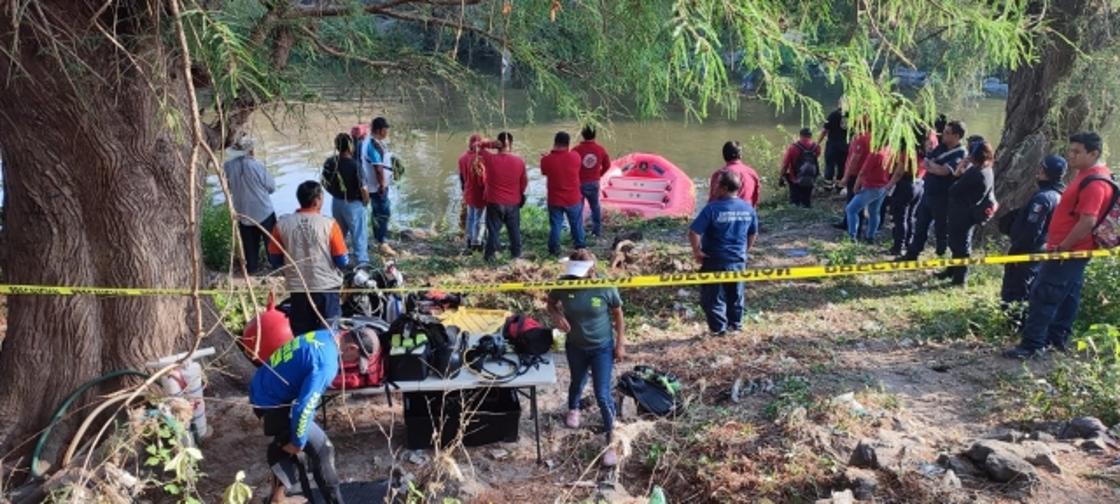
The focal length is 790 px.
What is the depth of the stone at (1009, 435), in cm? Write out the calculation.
Edges: (991, 432), (1026, 438)
True span ≈ 20.4 cm
Span in the image = sqrt((1026 - 991)^2 + (438 - 432)^2) = 36 px
Depth = focal length * true span / span in the image = 790 * 20.4 / 36 = 447.7 cm
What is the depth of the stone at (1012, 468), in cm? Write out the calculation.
Edges: (983, 463), (1036, 473)
True span ≈ 26.4 cm
Span in the image = sqrt((1036 - 983)^2 + (473 - 463)^2) = 54 px
Depth = focal length * true span / span in the image = 790 * 26.4 / 54 = 386.2 cm
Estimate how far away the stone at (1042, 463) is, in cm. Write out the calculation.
Edges: (1027, 457), (1062, 471)
True span ≈ 19.1 cm
Span in the image = sqrt((1062 - 1027)^2 + (471 - 457)^2) = 38 px
Depth = focal length * true span / span in the image = 790 * 19.1 / 38 = 397.1 cm
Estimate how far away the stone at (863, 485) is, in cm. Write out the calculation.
Edges: (844, 483), (879, 483)
True span ≈ 17.4 cm
Span in the image = 879 - 844 = 35 px
Depth = focal length * true span / span in the image = 790 * 17.4 / 35 = 392.7 cm
